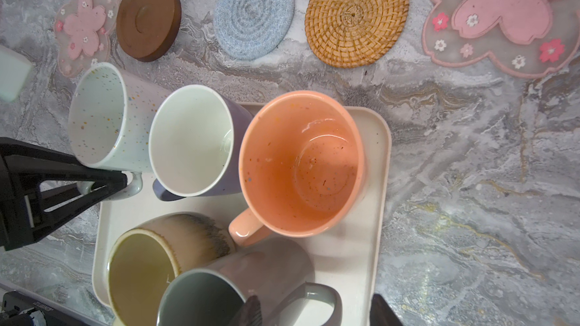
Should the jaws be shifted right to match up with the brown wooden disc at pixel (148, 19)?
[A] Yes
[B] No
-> B
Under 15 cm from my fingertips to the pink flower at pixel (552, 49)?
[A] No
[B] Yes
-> A
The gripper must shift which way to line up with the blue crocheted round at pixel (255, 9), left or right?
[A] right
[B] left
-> B
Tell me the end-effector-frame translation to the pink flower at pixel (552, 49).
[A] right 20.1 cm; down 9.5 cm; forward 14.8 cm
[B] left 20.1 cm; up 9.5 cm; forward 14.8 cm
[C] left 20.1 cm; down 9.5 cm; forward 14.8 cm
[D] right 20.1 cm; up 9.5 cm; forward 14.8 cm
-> D
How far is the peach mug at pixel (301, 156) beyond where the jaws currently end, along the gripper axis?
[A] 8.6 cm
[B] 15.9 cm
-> B
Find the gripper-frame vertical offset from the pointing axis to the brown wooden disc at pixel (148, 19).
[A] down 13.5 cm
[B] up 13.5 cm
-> B
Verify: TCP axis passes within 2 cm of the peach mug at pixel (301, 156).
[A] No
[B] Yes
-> B
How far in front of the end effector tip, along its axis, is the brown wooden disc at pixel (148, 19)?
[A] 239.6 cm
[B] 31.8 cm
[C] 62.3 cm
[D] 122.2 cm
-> B
